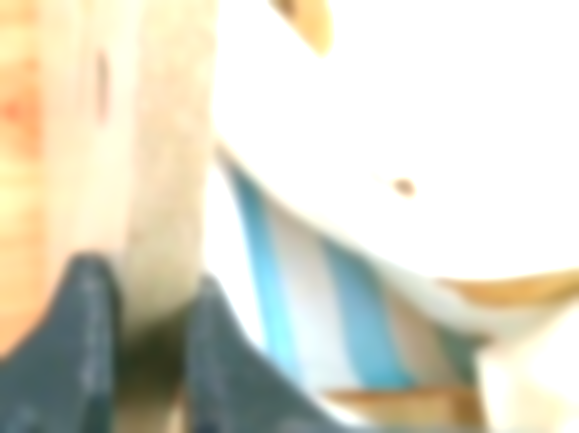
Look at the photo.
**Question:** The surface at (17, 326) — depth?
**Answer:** 313 mm.

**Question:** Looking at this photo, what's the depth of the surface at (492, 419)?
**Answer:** 192 mm.

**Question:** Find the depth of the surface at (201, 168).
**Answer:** 118 mm.

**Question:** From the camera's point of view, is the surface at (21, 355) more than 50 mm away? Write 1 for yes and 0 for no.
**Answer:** 1

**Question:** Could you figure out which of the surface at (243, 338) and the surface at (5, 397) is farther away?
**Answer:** The surface at (243, 338).

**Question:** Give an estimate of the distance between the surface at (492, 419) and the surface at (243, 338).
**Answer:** 104 mm.

